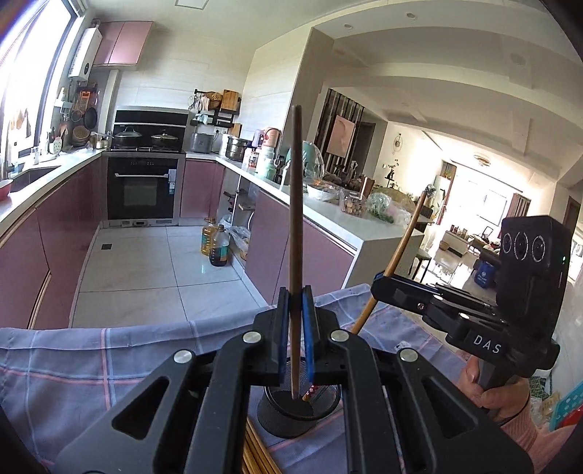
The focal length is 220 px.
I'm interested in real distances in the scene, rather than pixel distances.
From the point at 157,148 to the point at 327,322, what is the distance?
2.347 m

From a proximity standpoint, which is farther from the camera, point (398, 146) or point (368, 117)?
point (398, 146)

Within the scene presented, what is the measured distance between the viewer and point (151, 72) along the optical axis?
62.96 inches

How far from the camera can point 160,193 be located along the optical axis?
1.909 metres

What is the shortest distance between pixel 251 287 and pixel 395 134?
432.1 centimetres

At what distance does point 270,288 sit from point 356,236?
2.317 feet

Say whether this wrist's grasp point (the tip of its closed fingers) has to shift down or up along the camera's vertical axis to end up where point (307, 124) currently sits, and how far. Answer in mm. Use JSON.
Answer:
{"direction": "up", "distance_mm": 979}

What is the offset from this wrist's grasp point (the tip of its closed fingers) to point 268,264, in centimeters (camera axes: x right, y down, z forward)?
(-15.0, 13.7, 117.6)

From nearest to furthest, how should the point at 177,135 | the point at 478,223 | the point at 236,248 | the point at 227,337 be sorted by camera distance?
the point at 227,337
the point at 236,248
the point at 177,135
the point at 478,223

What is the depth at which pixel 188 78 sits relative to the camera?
1883mm

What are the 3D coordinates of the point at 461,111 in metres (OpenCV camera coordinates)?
(2.302, -1.707, 2.070)

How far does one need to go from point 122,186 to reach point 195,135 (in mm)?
906

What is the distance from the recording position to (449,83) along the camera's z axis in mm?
1373

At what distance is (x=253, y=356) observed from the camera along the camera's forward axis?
0.239 feet

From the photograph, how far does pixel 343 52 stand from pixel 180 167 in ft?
7.111

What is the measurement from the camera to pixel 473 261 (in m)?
3.570

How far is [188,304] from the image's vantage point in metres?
1.284

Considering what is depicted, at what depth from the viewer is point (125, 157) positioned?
1542mm

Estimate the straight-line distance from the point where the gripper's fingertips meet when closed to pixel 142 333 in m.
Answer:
0.323

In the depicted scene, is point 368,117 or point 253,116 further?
point 368,117

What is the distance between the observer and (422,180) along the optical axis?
16.622 ft

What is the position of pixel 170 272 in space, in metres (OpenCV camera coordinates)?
(-0.936, 0.277, 1.505)

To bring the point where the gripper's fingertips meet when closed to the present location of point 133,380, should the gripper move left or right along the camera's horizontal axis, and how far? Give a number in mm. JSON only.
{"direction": "left", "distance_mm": 235}

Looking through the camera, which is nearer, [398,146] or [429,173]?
[398,146]

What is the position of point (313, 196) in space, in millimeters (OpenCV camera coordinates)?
(99, -203, 1146)

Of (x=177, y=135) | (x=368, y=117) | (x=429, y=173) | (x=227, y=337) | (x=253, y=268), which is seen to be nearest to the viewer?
(x=227, y=337)

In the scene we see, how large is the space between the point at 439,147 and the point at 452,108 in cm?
308.5
